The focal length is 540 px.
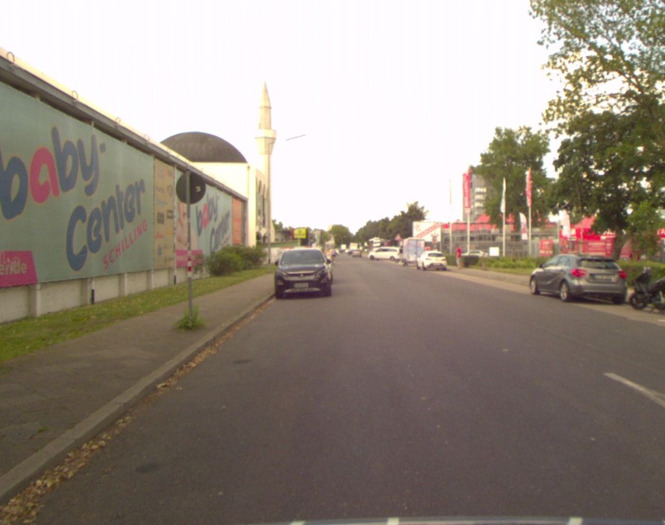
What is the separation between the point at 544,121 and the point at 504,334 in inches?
941

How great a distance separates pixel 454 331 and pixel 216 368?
15.6 ft

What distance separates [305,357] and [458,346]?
2541 mm

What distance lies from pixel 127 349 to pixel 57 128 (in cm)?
1364

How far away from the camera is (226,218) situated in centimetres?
4825

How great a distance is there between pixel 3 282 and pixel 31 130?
16.1ft

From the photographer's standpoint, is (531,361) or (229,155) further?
(229,155)

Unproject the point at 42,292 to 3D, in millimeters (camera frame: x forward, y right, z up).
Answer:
(19428, -9495, -979)

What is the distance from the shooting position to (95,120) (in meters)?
22.1

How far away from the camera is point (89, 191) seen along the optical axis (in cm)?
2205

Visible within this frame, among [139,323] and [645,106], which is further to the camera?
[645,106]

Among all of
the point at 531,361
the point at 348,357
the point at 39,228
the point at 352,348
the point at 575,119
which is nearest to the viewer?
the point at 531,361

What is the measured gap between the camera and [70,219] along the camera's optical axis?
20772 mm

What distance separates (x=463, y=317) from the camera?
1240cm

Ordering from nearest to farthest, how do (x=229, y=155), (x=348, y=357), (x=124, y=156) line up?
(x=348, y=357), (x=124, y=156), (x=229, y=155)

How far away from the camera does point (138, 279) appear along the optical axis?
28.5 metres

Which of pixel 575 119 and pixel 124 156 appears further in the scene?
pixel 575 119

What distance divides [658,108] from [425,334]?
2418 centimetres

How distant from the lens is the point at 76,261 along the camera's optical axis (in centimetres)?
2113

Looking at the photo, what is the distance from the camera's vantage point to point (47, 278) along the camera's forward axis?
19153mm

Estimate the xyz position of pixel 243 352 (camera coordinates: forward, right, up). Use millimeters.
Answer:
(9339, -1408, -1497)

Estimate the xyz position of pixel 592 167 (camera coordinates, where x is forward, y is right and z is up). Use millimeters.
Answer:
(37743, 19501, 6973)

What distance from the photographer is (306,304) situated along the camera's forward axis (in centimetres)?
1634
